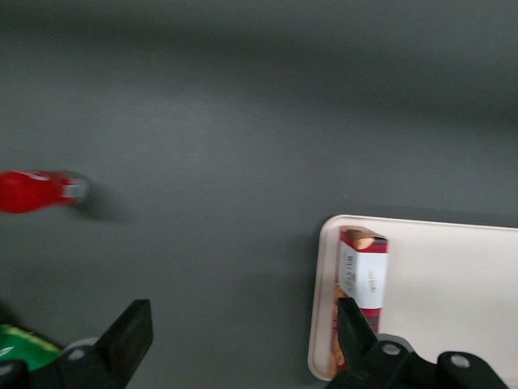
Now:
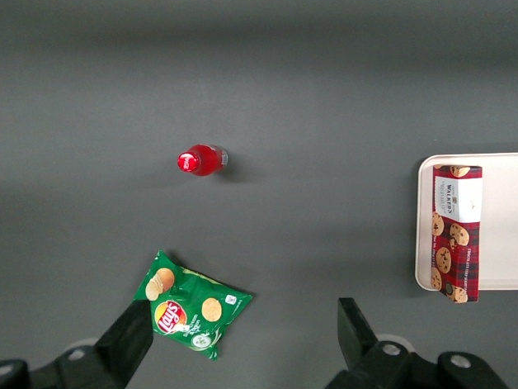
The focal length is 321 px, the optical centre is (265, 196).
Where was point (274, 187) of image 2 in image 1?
[142, 232]
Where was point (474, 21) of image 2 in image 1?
[398, 62]
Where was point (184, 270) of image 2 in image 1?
[8, 329]
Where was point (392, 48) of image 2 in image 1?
[301, 79]
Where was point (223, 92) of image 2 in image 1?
[89, 105]
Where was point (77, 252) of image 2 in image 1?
out of view
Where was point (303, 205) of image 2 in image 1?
[178, 258]
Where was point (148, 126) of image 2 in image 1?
out of view
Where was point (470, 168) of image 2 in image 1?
[374, 240]
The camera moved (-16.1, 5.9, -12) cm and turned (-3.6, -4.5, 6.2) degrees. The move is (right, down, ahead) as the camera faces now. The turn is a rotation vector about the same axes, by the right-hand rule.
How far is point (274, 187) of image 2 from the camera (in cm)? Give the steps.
Same point in image 1: (142, 232)
Lens distortion: small
Without the rotation = (142, 232) rotated by (3.6, 4.5, -6.2) degrees = (174, 222)
Disparity in x = 174 - 274 = -100 px
Pixels from centre = 174 - 265 = -91 px
Depth = (focal length × move right - pixels from centre × move ahead) / disparity = (321 × (-16.1) - (-91) × (-12)) / (-100) = (-5168.1 - 1092) / (-100) = -6260.1 / (-100) = 62.6 cm
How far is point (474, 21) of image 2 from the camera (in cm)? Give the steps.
Same point in image 1: (398, 62)
Lens distortion: small
Without the rotation = (398, 62) rotated by (3.6, 4.5, -6.2) degrees = (416, 16)
Disparity in x = 416 - 474 = -58 px
Pixels from centre = 416 - 265 = 151 px
Depth = (focal length × move right - pixels from centre × move ahead) / disparity = (321 × (-16.1) - 151 × (-12)) / (-58) = (-5168.1 - (-1812)) / (-58) = -3356.1 / (-58) = 57.9 cm
